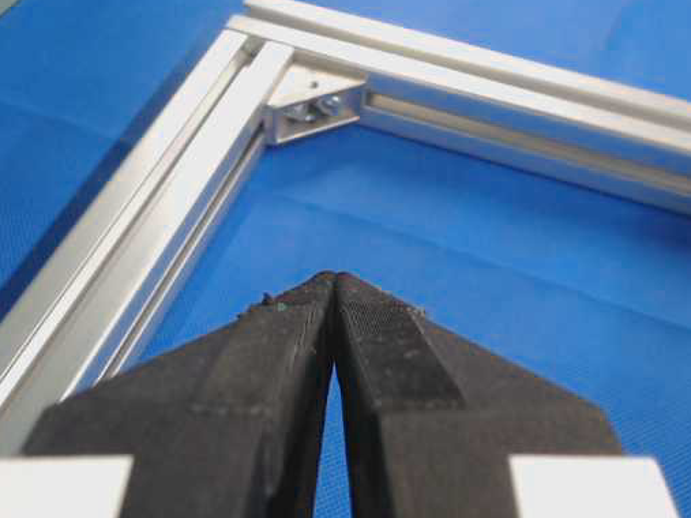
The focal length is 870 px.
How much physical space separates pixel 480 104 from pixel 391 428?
0.829ft

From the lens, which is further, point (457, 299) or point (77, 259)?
point (457, 299)

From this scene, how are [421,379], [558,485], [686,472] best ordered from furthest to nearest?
[686,472] → [421,379] → [558,485]

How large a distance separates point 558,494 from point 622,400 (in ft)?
0.672

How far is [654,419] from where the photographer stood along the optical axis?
0.255m

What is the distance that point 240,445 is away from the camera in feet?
0.234

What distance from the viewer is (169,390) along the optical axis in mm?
83

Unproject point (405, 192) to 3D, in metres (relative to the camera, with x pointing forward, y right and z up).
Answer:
(0.314, 0.022, 0.024)

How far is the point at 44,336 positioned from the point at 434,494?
18.8 centimetres

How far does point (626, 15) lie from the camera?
0.407m

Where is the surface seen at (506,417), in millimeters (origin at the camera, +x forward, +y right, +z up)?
(75, 14, -14)

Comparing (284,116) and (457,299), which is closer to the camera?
(457,299)

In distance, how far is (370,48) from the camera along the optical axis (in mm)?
332

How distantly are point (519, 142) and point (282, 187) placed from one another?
8.8cm

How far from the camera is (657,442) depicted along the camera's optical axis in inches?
9.85

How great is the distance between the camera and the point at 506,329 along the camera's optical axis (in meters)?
0.274

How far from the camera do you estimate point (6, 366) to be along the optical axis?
0.224m

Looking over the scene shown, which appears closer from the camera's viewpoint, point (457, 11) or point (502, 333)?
point (502, 333)

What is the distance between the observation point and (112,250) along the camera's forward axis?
25.7 cm

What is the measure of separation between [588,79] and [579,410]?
25.7cm

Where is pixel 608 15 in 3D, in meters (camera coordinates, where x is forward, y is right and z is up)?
(0.406, 0.122, 0.113)

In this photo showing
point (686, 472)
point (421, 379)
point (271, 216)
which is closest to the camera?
point (421, 379)
